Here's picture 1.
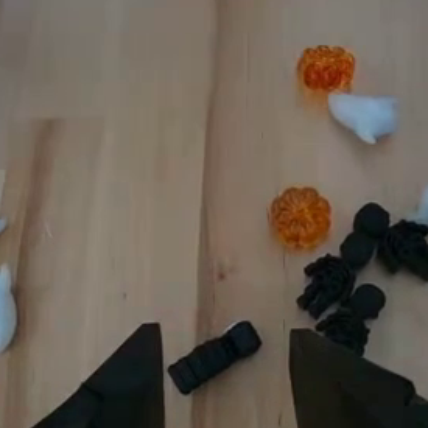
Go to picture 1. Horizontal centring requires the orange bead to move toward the left.
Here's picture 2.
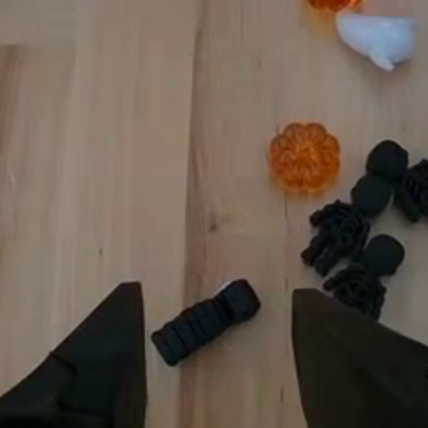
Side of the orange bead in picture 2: right.
